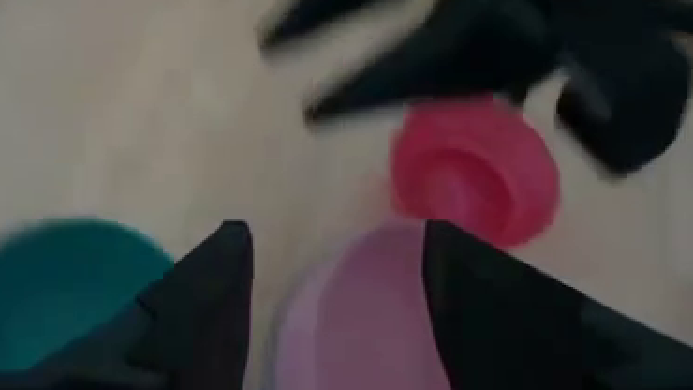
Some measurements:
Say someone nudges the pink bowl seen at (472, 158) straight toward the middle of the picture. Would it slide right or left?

Left.

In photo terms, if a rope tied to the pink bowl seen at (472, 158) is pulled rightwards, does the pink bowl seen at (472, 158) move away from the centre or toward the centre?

Away from the centre.

